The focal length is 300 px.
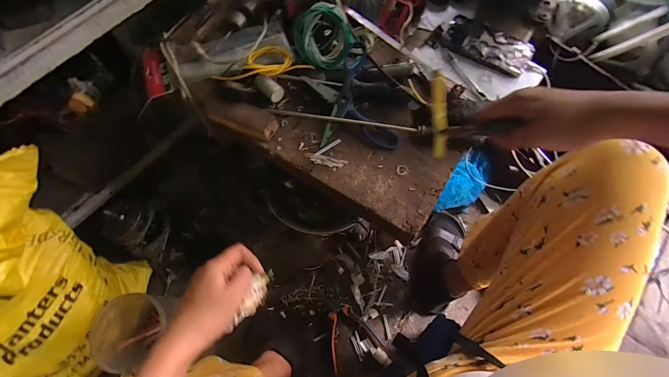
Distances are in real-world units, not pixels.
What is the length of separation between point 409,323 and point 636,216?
49.3 cm

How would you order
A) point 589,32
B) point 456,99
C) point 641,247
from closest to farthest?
point 641,247, point 456,99, point 589,32

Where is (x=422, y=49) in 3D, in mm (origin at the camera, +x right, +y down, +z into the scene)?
(171, -269, 583)

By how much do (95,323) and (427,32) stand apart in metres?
0.861

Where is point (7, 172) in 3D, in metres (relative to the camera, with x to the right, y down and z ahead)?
(-0.518, -0.026, 0.477)

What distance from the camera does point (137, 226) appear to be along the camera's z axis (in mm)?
736

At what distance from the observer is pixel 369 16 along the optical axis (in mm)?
618

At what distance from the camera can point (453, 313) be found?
0.728 meters

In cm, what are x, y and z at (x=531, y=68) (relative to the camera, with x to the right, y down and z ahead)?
(36.3, -22.1, 55.4)

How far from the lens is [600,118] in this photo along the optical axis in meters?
0.256

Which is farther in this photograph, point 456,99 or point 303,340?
point 303,340

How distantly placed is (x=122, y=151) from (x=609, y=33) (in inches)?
47.06

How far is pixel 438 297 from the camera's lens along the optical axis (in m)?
0.693

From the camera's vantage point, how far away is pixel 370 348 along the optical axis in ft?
2.272

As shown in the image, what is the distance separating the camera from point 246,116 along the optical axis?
1.695 ft

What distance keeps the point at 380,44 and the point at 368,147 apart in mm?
223

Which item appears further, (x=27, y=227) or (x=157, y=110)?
(x=157, y=110)

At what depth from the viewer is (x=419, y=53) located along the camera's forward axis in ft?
1.905

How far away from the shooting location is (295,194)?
72.8cm

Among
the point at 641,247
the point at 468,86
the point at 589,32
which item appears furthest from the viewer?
the point at 589,32

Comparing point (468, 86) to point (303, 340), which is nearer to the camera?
point (468, 86)

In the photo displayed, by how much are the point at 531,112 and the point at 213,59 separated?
1.673 feet

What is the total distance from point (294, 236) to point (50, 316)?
0.484 meters
